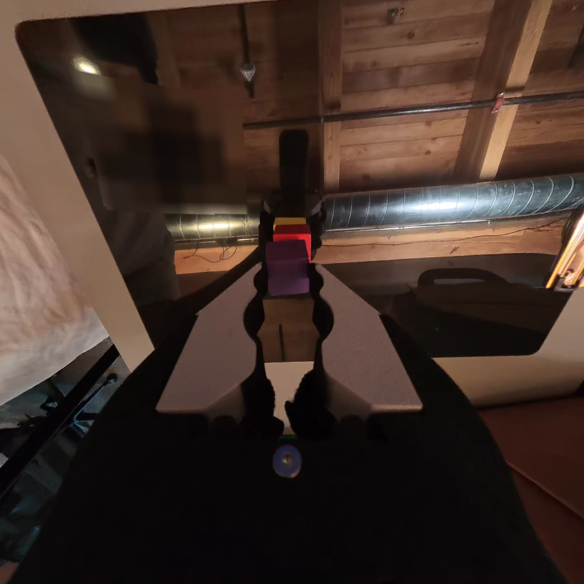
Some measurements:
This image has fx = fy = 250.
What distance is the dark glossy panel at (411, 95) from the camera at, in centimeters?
17
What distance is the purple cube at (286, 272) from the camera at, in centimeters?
14
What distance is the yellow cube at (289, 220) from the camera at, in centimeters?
19
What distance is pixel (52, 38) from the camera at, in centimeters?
15
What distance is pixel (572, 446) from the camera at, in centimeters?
26
